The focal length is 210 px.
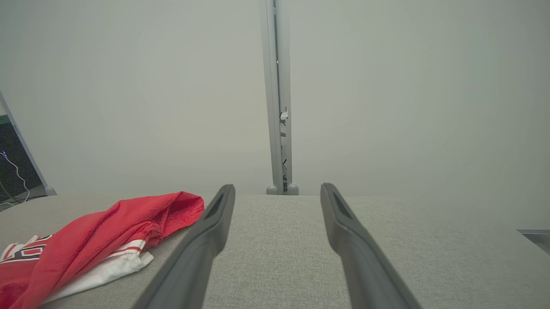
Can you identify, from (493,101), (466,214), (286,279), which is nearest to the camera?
(286,279)

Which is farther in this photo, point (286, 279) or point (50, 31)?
point (50, 31)

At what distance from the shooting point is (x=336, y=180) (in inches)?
27.85

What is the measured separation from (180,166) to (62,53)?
51.0 cm

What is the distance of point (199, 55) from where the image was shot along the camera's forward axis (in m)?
0.606

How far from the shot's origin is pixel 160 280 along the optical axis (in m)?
0.060

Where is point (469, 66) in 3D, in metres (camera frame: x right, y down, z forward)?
(0.511, -0.229, 0.534)

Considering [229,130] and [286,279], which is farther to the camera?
[229,130]

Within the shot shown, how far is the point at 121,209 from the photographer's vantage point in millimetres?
292

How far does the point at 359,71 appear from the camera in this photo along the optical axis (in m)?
0.577

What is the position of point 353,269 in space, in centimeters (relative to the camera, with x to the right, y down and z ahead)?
(2.5, 3.5, 6.5)

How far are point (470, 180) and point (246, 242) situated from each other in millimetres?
739

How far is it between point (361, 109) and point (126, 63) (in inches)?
28.06

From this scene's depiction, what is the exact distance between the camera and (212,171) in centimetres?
74.1

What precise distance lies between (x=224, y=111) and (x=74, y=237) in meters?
0.481

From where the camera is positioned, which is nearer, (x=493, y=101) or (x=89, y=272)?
(x=89, y=272)

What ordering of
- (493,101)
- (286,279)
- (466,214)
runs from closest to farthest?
1. (286,279)
2. (466,214)
3. (493,101)

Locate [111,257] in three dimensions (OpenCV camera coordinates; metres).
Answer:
(-0.192, 0.124, 0.251)

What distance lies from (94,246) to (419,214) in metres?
0.466

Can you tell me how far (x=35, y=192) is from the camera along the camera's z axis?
1.251m

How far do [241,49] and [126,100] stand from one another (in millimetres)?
413

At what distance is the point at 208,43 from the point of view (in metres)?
0.593

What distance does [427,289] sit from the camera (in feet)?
0.720
